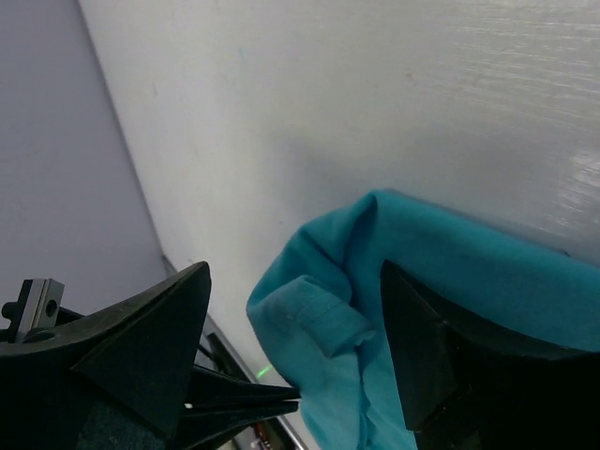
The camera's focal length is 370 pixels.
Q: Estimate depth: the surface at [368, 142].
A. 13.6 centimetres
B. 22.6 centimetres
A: A. 13.6 centimetres
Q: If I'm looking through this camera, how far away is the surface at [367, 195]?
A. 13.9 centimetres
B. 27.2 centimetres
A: A. 13.9 centimetres
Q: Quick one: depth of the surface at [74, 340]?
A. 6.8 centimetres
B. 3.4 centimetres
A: A. 6.8 centimetres
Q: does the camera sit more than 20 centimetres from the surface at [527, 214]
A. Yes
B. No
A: B. No
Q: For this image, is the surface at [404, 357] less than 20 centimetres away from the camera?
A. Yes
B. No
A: A. Yes
